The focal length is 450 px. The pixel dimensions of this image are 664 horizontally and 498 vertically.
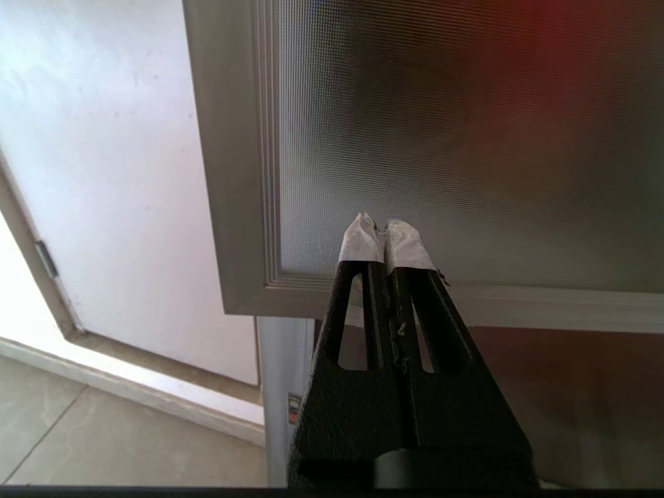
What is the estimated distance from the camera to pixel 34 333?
1199 mm

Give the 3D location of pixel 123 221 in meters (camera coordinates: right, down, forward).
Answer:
(-0.392, -0.052, 0.851)

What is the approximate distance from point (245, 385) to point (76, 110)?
2.253ft

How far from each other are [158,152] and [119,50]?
0.155 m

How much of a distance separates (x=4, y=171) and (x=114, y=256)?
0.251m

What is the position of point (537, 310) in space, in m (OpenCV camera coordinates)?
(0.120, 0.035, 0.256)

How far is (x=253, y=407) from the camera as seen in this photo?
107.5 centimetres

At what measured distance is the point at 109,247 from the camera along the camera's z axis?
3.008 ft

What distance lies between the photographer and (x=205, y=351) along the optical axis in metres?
1.046

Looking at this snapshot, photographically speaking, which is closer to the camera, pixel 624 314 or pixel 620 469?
pixel 624 314

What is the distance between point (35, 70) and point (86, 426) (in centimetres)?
90.2

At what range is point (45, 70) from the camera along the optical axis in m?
0.690

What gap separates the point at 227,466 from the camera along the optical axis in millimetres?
1127

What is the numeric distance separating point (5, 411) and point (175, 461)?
486 mm

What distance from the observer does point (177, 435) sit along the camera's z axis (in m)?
1.179

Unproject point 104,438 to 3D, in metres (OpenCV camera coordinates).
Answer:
(-0.586, 0.487, 1.161)

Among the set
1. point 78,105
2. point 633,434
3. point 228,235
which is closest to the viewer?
point 228,235

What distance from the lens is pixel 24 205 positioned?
917 millimetres

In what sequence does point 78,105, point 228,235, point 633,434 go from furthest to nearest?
point 78,105 → point 633,434 → point 228,235

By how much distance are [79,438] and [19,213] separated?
0.605 metres

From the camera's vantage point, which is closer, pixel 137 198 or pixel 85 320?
pixel 137 198

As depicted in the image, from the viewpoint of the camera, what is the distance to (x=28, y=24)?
0.649m

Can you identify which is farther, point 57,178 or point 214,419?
point 214,419
